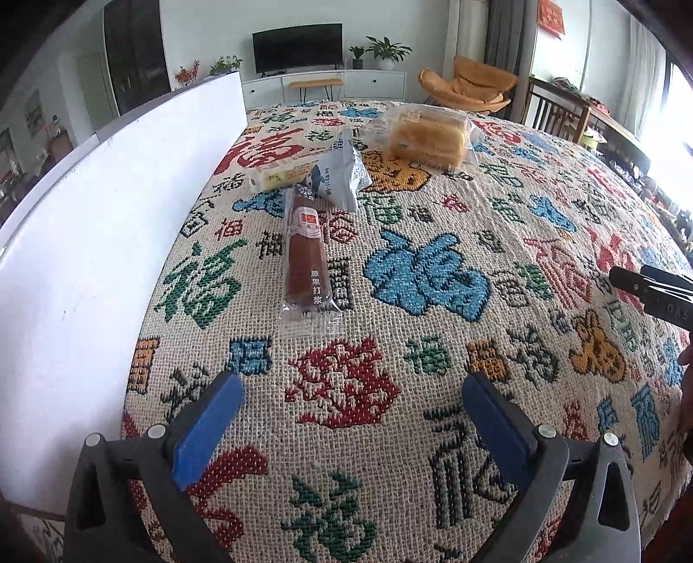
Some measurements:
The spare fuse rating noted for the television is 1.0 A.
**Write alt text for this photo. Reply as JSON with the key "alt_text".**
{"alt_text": "Wrist-camera view of a gripper above a cloth patterned with colourful Chinese characters, with wrapped snacks on it and a living room behind"}

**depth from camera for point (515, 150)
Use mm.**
I'd estimate 305 mm.

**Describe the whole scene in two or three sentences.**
A gripper with two blue-padded jaws reaches over a woven cloth covered in colourful Chinese characters, with a few packaged snacks lying on it. A white panel runs along the left side. Behind are a television on a white cabinet, potted plants and a tan-orange chair.

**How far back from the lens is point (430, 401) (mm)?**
Roughly 108 mm.

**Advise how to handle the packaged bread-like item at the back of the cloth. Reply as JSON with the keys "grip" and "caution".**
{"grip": "Close the jaws gently around the sides of the package", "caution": "Avoid squeezing hard, as the contents look soft and could be crushed"}

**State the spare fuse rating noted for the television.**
1.0 A

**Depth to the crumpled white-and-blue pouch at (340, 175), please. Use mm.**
The camera is 169 mm from the crumpled white-and-blue pouch at (340, 175).

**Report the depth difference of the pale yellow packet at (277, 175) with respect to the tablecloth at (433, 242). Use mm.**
28 mm farther.

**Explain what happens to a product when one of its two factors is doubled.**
The product doubles as well.

